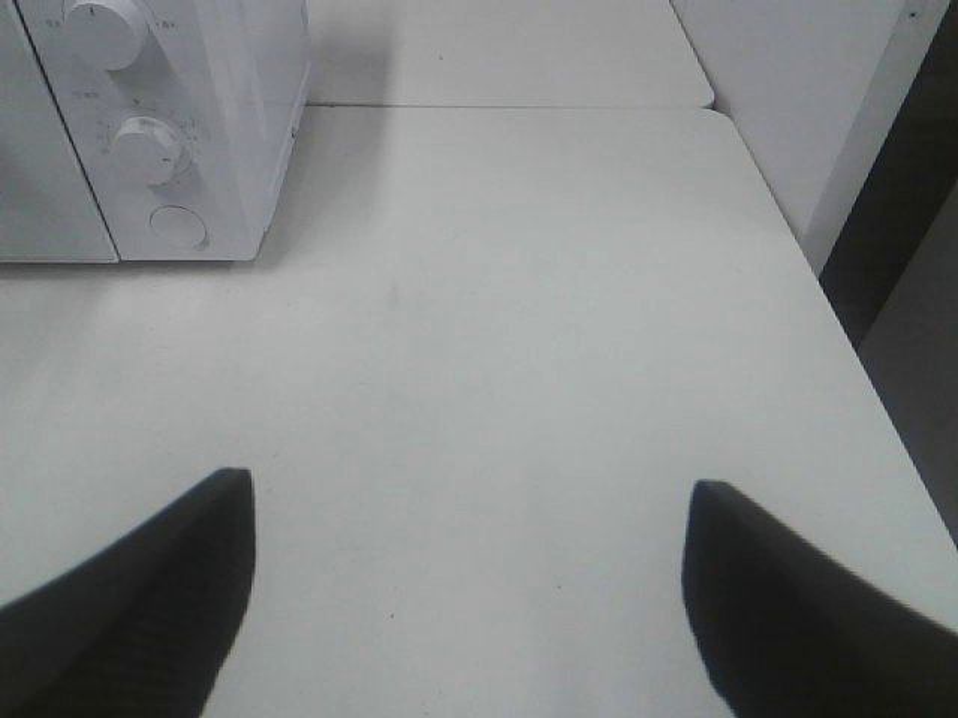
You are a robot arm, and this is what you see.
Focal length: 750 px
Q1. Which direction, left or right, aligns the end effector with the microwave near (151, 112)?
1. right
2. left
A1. 2. left

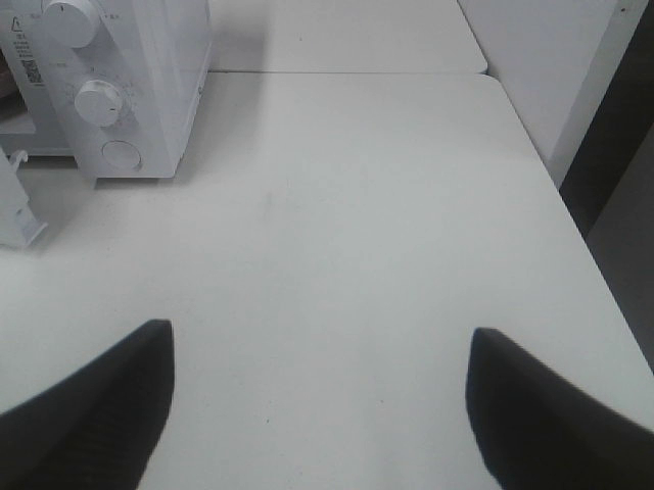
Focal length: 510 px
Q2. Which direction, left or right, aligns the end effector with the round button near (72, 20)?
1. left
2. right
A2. 1. left

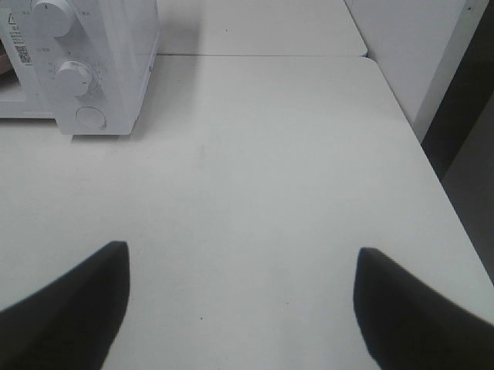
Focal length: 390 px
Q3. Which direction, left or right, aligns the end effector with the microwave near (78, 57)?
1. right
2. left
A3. 2. left

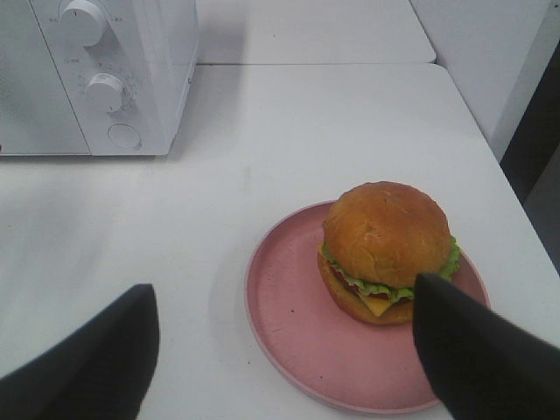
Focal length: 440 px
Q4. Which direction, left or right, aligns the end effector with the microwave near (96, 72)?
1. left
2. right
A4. 1. left

